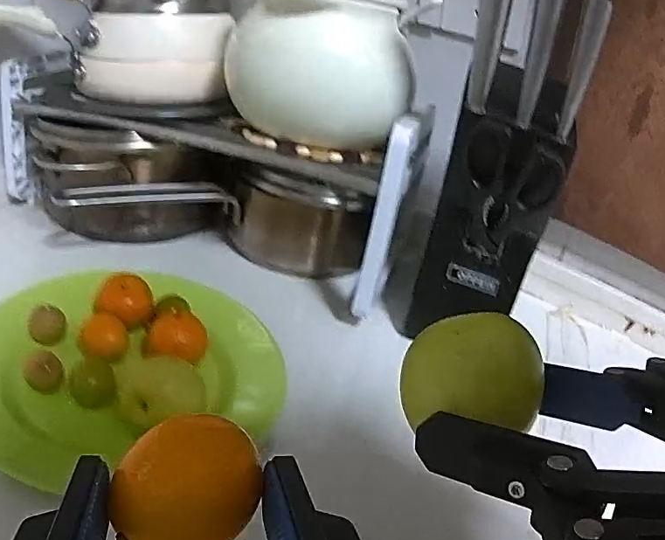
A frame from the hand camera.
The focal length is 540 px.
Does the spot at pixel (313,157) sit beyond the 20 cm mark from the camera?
Yes.

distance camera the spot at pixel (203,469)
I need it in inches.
Around 4 in.

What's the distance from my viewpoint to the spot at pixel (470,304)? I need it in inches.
Around 17 in.

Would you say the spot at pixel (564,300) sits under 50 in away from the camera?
Yes.

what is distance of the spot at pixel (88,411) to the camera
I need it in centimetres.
Around 29 cm.

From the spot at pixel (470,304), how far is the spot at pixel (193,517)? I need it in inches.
Around 14 in.

